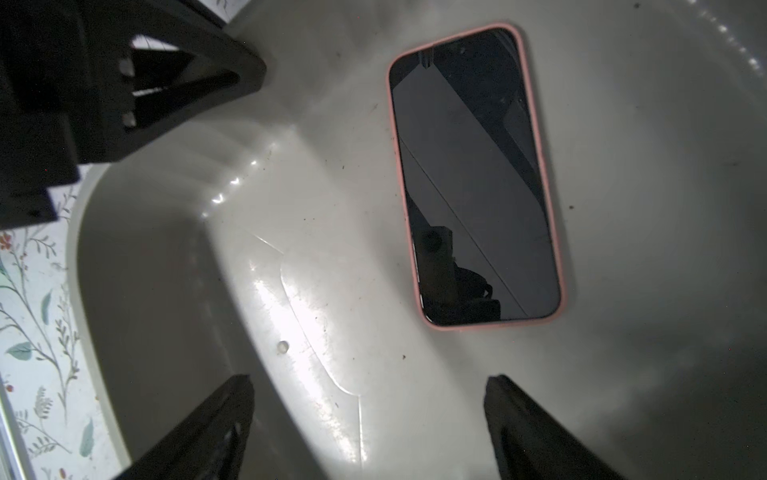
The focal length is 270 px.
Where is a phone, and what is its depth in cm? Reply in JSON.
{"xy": [464, 122], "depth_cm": 15.2}
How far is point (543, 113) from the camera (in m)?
0.14
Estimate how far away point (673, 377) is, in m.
0.13
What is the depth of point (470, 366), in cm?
15.2
